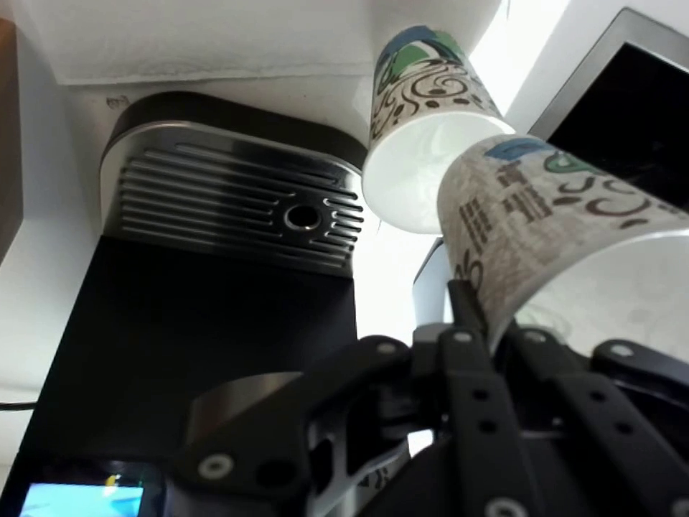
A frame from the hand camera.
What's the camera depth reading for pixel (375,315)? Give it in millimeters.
~571 millimetres.
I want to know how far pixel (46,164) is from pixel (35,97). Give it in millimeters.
~59 millimetres.
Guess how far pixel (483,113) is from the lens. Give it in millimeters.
~247 millimetres.
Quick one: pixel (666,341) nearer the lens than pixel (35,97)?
Yes.
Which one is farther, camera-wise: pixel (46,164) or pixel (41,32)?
Pixel (46,164).
